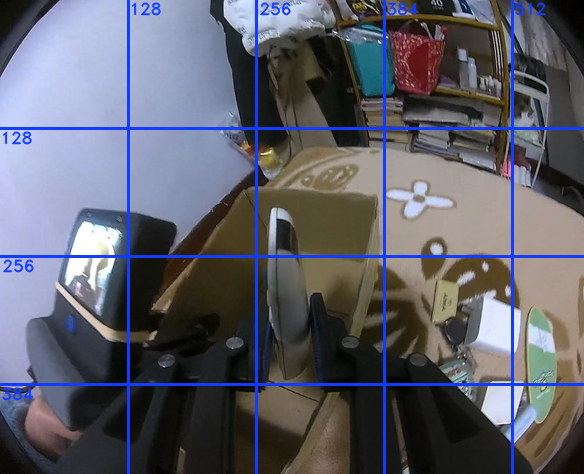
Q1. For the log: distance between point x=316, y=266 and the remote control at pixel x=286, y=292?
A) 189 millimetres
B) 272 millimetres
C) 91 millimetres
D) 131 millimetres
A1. A)

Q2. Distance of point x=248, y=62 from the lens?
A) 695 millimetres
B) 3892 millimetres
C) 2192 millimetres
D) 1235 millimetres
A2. A)

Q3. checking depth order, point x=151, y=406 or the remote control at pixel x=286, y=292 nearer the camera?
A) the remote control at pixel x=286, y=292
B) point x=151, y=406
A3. B)

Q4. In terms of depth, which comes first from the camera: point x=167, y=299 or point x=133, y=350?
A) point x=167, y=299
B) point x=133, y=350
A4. B)

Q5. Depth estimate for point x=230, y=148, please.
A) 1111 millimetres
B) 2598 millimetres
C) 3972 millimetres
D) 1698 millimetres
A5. A)

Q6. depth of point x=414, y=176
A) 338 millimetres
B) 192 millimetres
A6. A)

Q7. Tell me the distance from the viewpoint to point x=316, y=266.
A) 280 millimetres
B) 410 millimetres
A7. A)

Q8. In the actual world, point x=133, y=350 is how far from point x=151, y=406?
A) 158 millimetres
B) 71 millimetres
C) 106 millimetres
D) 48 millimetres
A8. D)

